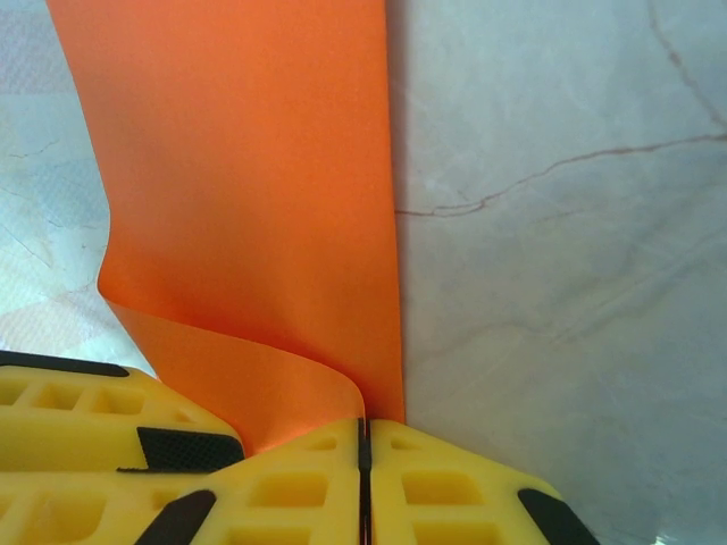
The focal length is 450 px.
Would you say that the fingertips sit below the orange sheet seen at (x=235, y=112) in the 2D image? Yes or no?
Yes
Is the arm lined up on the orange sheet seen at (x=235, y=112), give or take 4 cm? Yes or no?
No
